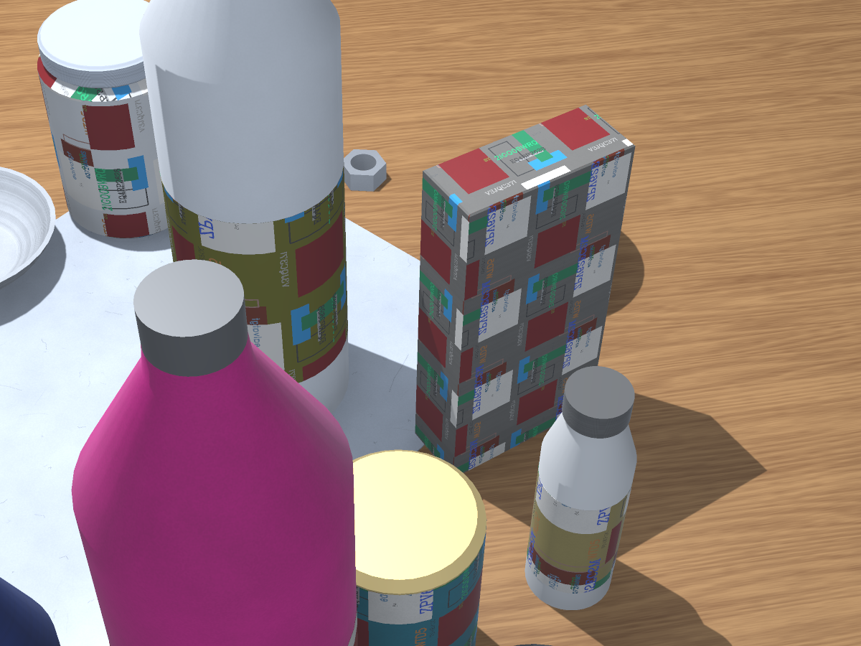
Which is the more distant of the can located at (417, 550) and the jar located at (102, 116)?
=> The jar is more distant.
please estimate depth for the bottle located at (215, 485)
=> That's 39.0 centimetres.
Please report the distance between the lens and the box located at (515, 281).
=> Close to 63.8 centimetres.
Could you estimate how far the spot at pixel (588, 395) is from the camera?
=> It's 58.3 centimetres away.
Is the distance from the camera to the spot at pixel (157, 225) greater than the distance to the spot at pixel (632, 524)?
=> yes
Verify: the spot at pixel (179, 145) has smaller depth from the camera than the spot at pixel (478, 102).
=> yes
